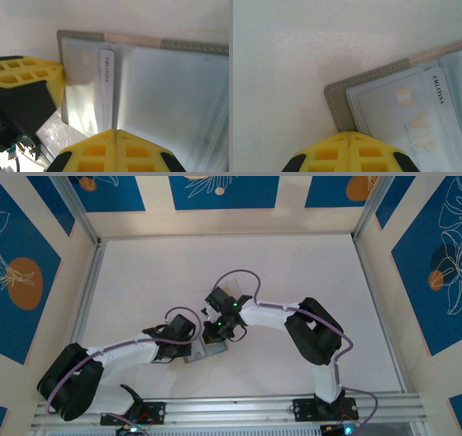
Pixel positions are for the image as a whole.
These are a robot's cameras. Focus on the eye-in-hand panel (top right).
With respect to the gripper tips, the lateral displacement of the pale card at x=401, y=122 is 32 mm to the right.
For the TCP to aim directly at the card holder at x=336, y=104, the required in-plane correction is 9 mm to the left and 20 mm up.
The camera sees the pale card at x=401, y=122 at a depth of 88 mm.
